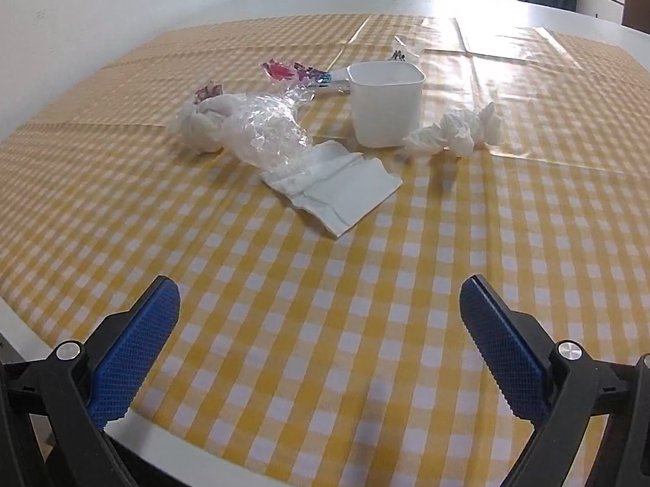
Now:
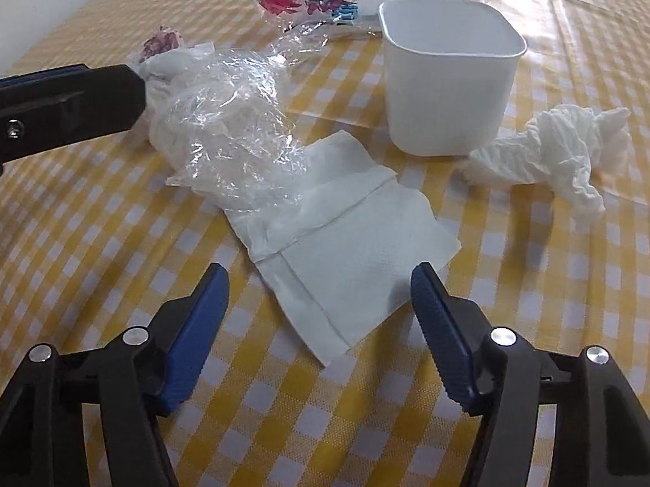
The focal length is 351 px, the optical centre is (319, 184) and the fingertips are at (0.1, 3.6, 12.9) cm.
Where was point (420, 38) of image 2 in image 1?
[368, 79]
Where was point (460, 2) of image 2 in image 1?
[392, 62]
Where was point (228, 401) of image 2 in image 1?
[281, 267]
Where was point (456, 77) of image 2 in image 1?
[388, 96]
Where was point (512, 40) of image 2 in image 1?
[418, 75]
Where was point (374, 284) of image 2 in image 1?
[357, 198]
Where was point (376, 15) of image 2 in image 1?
[343, 79]
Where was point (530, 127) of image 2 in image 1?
[435, 121]
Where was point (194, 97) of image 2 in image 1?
[248, 114]
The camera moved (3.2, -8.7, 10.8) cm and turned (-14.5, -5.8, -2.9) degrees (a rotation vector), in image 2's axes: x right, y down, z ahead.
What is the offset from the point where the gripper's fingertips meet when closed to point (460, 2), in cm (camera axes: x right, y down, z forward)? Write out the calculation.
Match in image 1: (392, 62)
Lens distortion: too large to triangulate
Depth ≈ 14.4 cm
Right of the camera ≈ 6.8 cm
Down from the camera ≈ -8.8 cm
Offset = (right, down, depth) - fingertips = (6.8, -8.8, 14.4) - (0.1, 3.6, 12.9) = (6.7, -12.4, 1.5) cm
Would the fingertips close on that exact spot? no
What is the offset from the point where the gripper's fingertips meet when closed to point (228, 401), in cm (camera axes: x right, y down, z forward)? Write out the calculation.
Match in image 1: (281, 267)
Lens distortion: too large to triangulate
Depth ≈ 11.1 cm
Right of the camera ≈ -3.4 cm
Down from the camera ≈ 8.2 cm
Offset = (right, down, depth) - fingertips = (-3.4, 8.2, 11.1) - (0.1, 3.6, 12.9) = (-3.5, 4.6, -1.8) cm
Would the fingertips close on that exact spot? no
